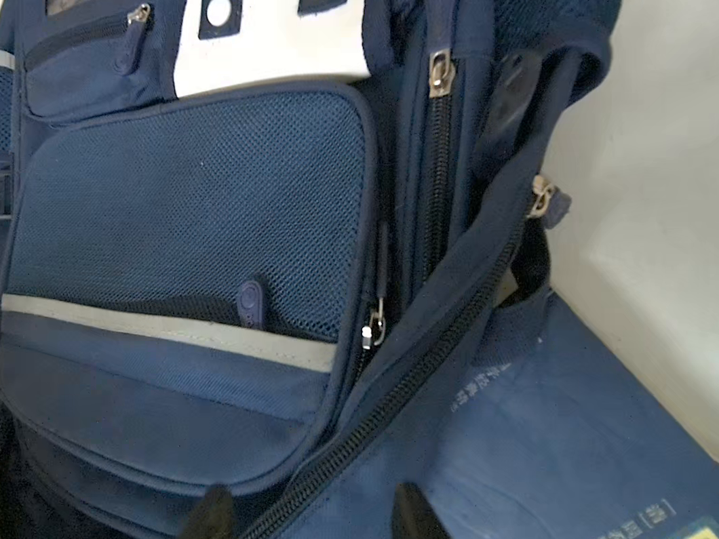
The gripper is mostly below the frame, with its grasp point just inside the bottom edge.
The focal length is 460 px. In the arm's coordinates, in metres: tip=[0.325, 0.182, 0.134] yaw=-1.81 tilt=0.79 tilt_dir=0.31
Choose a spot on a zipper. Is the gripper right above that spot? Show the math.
Zipper: at (131, 24)
Where the gripper would land: (389, 457)
Gap right in the picture ~ -0.141 m
Gap up in the picture ~ 0.193 m
Picture right, in the arm's axes = (cos(yaw), sin(yaw)) = (cos(-1.81), sin(-1.81)) = (-0.237, -0.972)
Picture up, in the arm's axes = (-sin(yaw), cos(yaw)) = (0.972, -0.237)
Move = gap right * picture right + gap up * picture up = -0.141 * (-0.237, -0.972) + 0.193 * (0.972, -0.237) = (0.221, 0.091) m
Goal = tip + move = (0.325, 0.182) + (0.221, 0.091) = (0.546, 0.273) m
Length of the move = sqrt(0.221**2 + 0.091**2) = 0.239 m
Lined up (within 0.02 m)? 0.239 >= 0.02, so no
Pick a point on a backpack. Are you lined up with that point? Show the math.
Backpack: at (299, 46)
Where the gripper would land: (389, 457)
Gap right in the picture ~ -0.037 m
Gap up in the picture ~ 0.149 m
Picture right, in the arm's axes = (cos(yaw), sin(yaw)) = (cos(-1.81), sin(-1.81)) = (-0.237, -0.972)
Picture up, in the arm's axes = (-sin(yaw), cos(yaw)) = (0.972, -0.237)
Move = gap right * picture right + gap up * picture up = -0.037 * (-0.237, -0.972) + 0.149 * (0.972, -0.237) = (0.154, 0.001) m
Goal = tip + move = (0.325, 0.182) + (0.154, 0.001) = (0.479, 0.183) m
Length of the move = sqrt(0.154**2 + 0.001**2) = 0.154 m
Lined up (within 0.02 m)? 0.154 >= 0.02, so no
